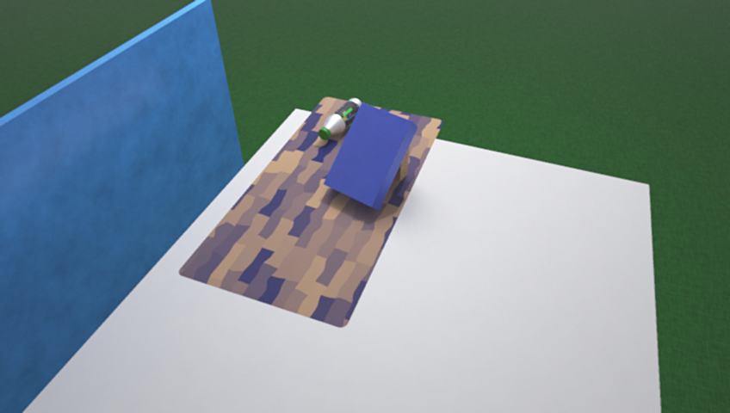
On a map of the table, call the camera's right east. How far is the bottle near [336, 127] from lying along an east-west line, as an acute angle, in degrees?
58

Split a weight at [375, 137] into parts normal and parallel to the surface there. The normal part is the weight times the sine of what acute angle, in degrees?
48

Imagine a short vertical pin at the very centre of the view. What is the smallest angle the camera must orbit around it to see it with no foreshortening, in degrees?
43

